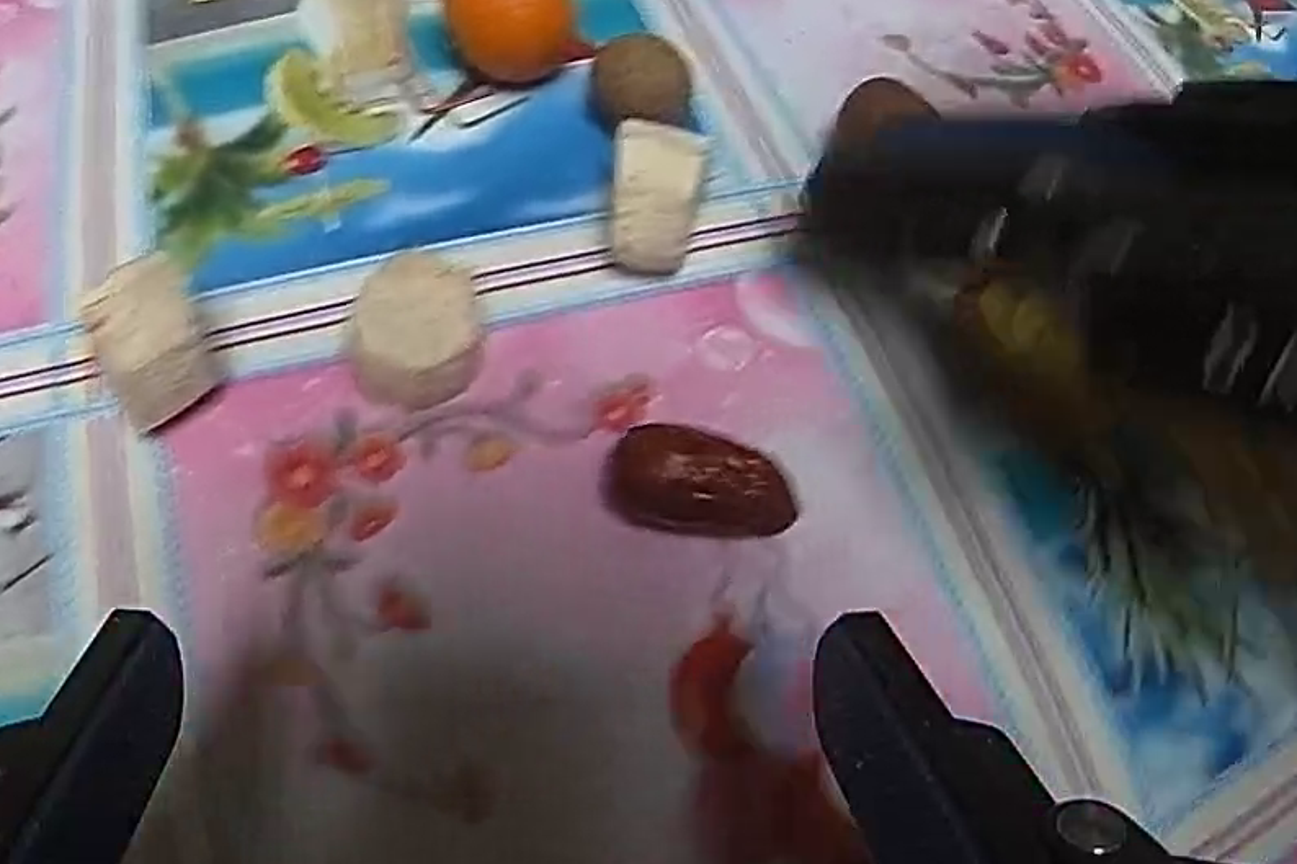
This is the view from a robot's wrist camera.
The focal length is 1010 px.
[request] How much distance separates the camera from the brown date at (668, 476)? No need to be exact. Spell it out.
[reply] Sixteen centimetres.
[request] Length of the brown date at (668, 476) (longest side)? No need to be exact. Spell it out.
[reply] Three centimetres.
